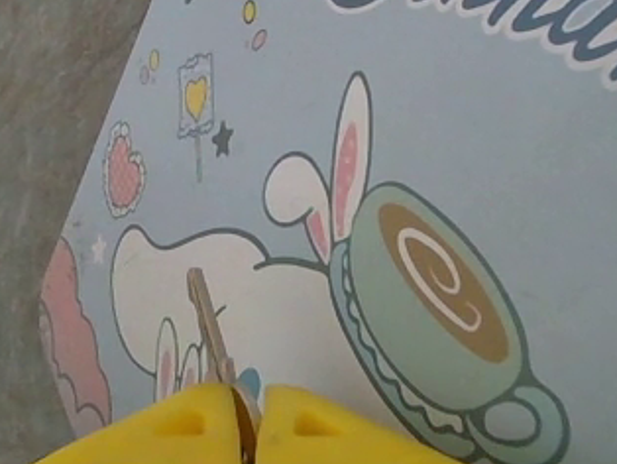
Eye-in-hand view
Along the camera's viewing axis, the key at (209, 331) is 5.0 inches out.
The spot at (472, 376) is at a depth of 3.6 inches.
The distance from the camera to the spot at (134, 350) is 5.8 inches.
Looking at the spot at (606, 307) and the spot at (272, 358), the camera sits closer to the spot at (606, 307).
